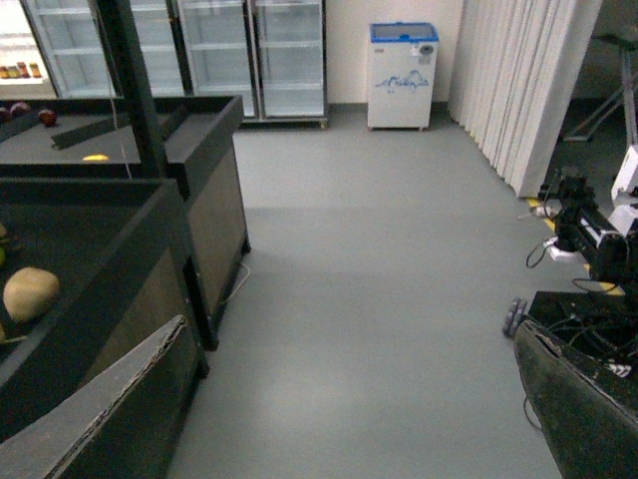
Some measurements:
Prompt: Pixel (113, 460): less than 0.15m from camera? True or false?
Response: true

Prompt: Now find how far pixel (105, 453) is from pixel (122, 364).
Response: 0.017m

Prompt: Please verify whether the lens is less than 0.051m from pixel (105, 453). True or false?
Response: false

Prompt: Pixel (149, 363): less than 0.2m from camera? True or false?
Response: true

Prompt: How far is pixel (529, 370) located from pixel (589, 398)?
Response: 0.018m

Prompt: Looking at this photo, what's the depth of pixel (589, 398)?
Response: 0.075m

